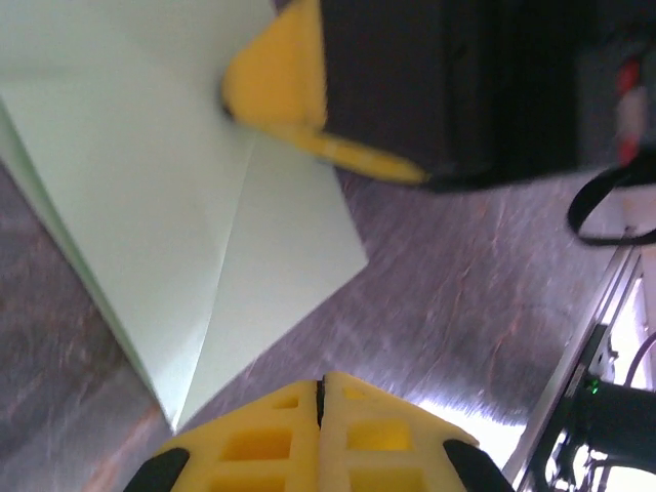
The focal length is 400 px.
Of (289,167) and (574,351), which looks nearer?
(289,167)

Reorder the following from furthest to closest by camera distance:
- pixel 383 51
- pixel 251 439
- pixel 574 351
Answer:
pixel 574 351, pixel 383 51, pixel 251 439

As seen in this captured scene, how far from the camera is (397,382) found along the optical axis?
0.19 meters

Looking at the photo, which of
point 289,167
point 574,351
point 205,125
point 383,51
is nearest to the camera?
point 383,51

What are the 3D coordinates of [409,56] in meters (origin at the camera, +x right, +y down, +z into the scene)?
(0.021, -0.047, 0.099)

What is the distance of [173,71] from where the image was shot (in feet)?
0.38

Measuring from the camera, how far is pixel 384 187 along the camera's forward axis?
0.592 ft

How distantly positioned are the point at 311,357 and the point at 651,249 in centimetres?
60.6

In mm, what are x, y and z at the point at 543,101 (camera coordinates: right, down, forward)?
(50, -33, 90)

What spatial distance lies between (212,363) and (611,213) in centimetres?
50.8

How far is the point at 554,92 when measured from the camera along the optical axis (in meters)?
0.09

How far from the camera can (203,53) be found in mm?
122

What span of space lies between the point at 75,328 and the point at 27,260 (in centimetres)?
2.0

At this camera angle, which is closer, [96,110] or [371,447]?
[371,447]

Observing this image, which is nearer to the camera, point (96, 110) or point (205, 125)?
point (96, 110)

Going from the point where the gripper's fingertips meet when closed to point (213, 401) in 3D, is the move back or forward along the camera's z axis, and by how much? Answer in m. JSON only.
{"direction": "forward", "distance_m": 0.031}

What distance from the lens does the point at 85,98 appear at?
101 mm

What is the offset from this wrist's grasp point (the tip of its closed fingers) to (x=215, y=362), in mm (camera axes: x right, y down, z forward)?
(-35, 1, 32)

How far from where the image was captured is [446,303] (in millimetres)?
215

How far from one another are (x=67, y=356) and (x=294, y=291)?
72 millimetres

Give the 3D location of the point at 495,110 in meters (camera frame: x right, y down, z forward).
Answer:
(0.046, -0.036, 0.106)

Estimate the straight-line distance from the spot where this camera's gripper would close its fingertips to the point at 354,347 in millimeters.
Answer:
75

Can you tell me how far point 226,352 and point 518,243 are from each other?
228mm

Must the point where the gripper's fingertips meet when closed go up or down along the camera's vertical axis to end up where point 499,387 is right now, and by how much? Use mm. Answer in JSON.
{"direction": "down", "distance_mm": 57}

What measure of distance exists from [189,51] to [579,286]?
39.1 centimetres

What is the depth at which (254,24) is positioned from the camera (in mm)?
134

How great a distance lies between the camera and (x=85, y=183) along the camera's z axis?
0.330ft
